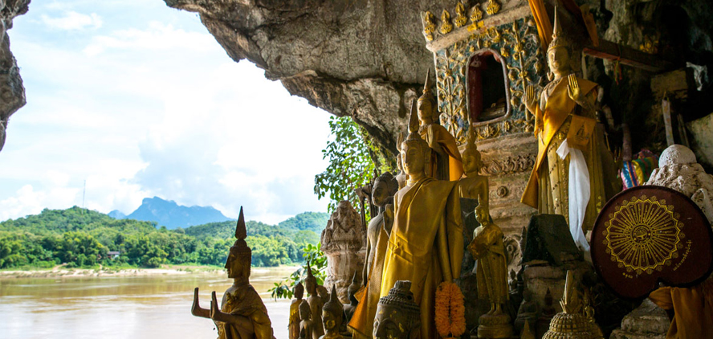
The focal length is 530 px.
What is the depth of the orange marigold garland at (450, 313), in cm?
330.3
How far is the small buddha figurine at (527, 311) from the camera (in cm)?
353.7
